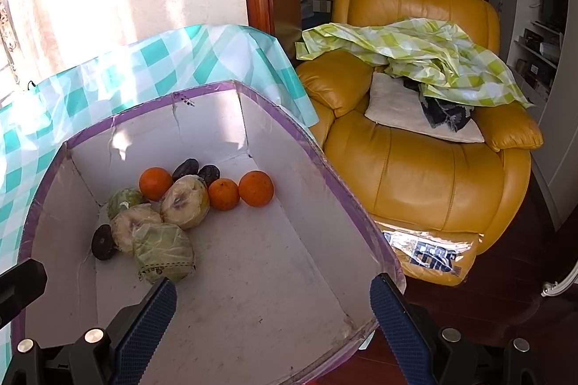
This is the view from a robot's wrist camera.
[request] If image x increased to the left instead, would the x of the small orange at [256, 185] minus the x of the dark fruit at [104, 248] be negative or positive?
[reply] negative
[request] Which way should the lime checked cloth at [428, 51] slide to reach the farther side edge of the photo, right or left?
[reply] left
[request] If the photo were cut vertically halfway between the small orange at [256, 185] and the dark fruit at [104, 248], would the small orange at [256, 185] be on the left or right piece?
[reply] right
